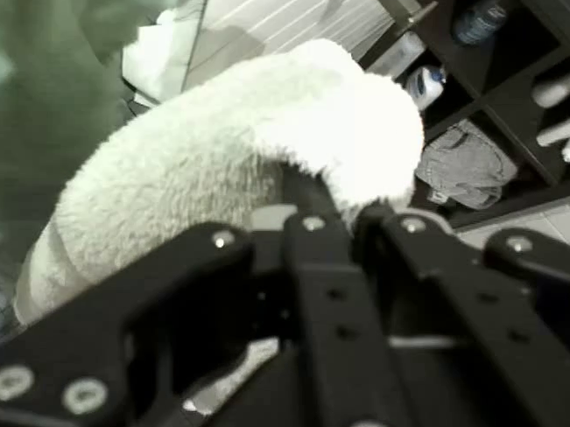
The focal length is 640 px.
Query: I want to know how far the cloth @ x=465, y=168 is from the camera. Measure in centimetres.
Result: Depth: 134.1 cm.
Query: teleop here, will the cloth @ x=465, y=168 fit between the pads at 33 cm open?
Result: Yes
